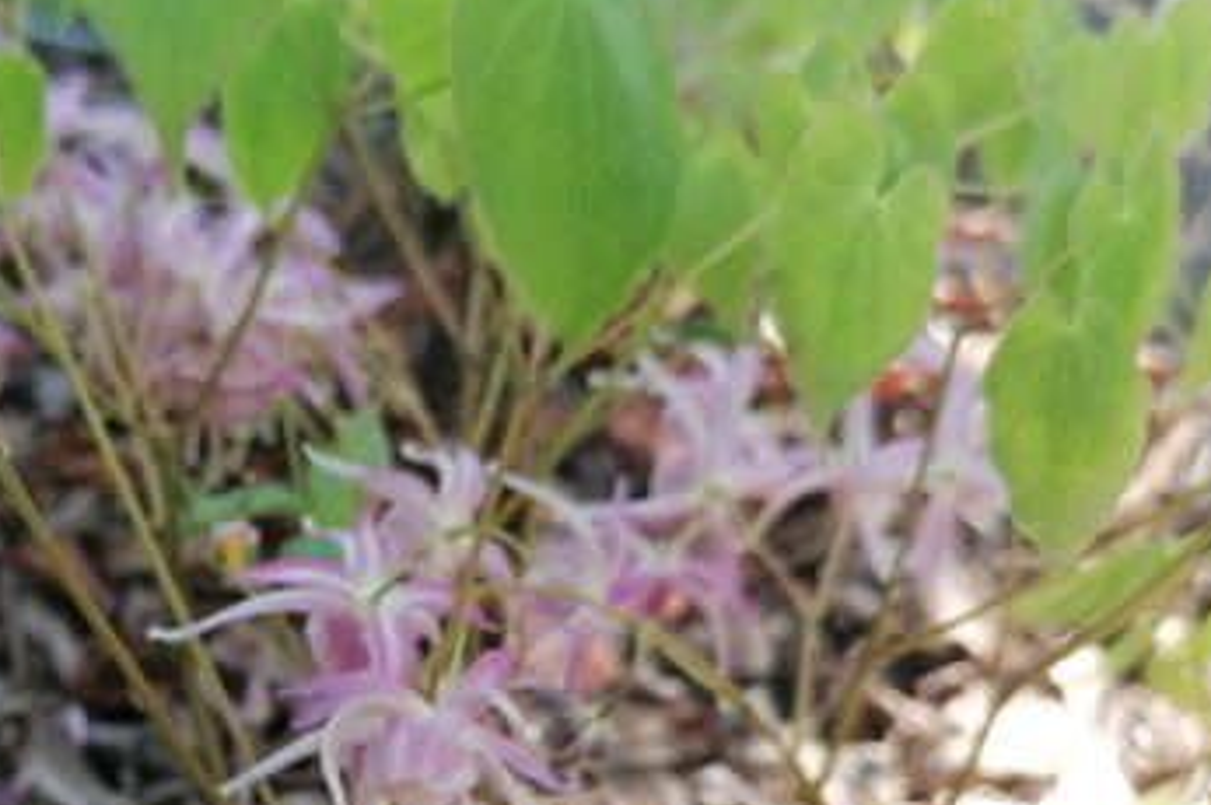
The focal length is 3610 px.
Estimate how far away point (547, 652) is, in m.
0.505
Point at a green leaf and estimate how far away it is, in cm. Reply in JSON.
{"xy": [565, 127], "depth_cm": 38.6}
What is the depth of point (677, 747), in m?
0.643
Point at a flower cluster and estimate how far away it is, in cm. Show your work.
Position in the image: (586, 579)
Endpoints: (236, 782), (978, 404)
Size in pixels = sqrt((978 - 236)^2 + (782 - 404)^2) = 833 px
Actual size ≈ 11.4 cm
Distance from the camera = focal length * actual size / size in pixels = 3610 * 11.4 / 833 = 49.4 cm
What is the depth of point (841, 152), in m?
0.411
